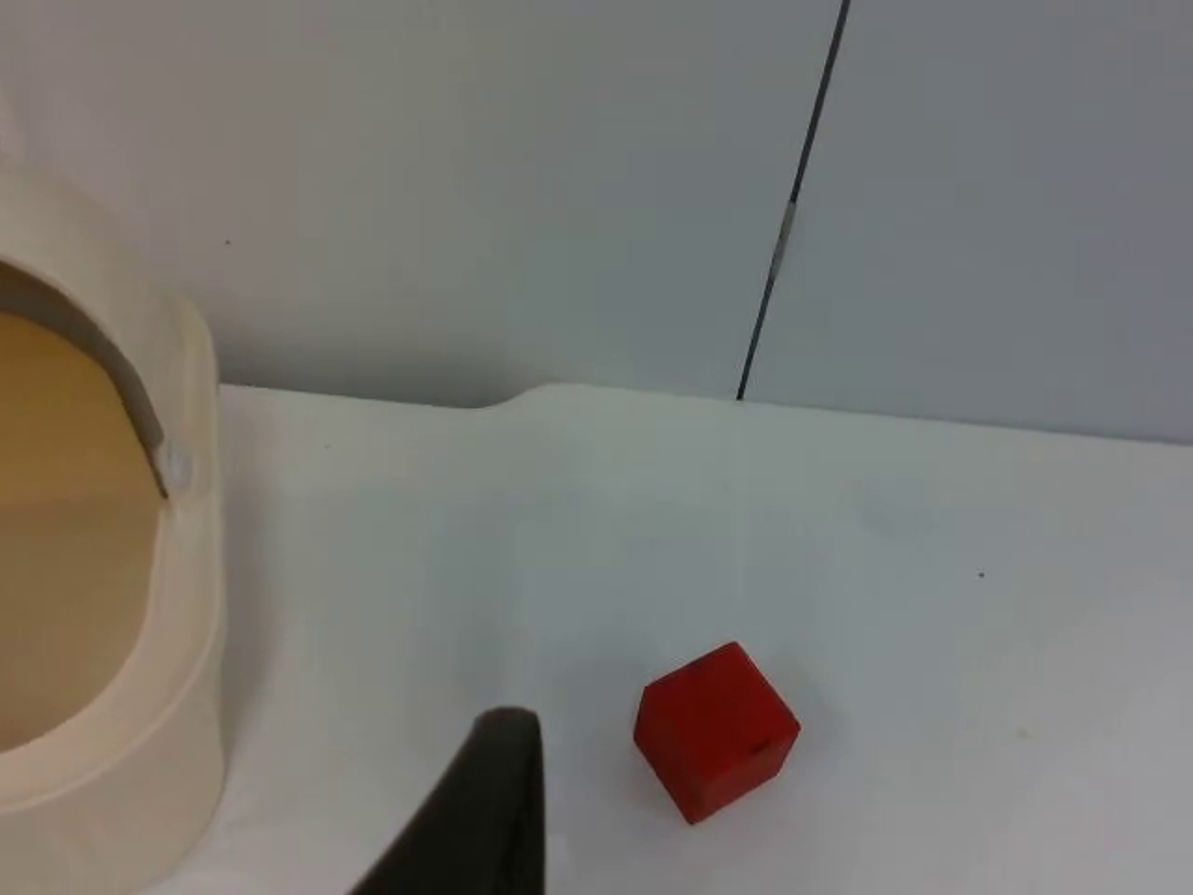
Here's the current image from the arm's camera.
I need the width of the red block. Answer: 6.8 cm
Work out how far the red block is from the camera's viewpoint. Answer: 48.7 cm
